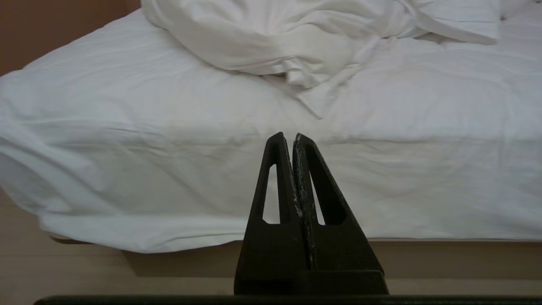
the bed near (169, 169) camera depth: 47.0 centimetres
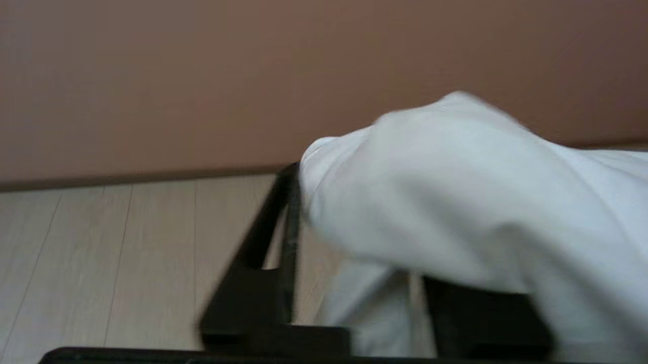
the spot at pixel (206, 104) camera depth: 92.1 centimetres
